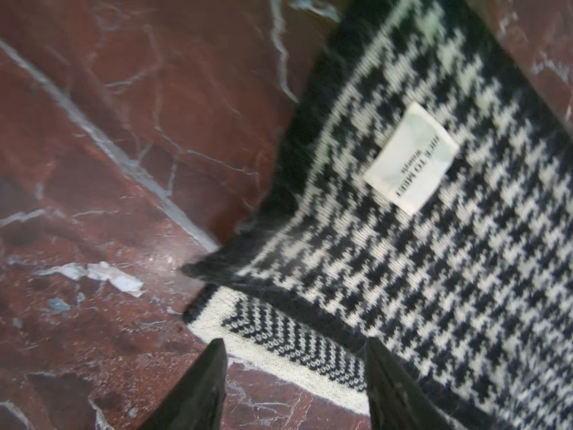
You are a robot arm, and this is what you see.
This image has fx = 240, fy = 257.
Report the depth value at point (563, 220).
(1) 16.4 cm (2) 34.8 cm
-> (1)
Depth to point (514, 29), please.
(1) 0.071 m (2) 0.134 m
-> (2)
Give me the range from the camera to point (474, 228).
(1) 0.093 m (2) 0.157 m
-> (2)
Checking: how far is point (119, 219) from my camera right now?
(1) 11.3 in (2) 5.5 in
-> (2)
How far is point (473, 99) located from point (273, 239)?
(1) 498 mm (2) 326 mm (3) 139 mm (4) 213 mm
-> (3)
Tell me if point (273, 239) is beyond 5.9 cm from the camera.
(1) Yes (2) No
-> (1)
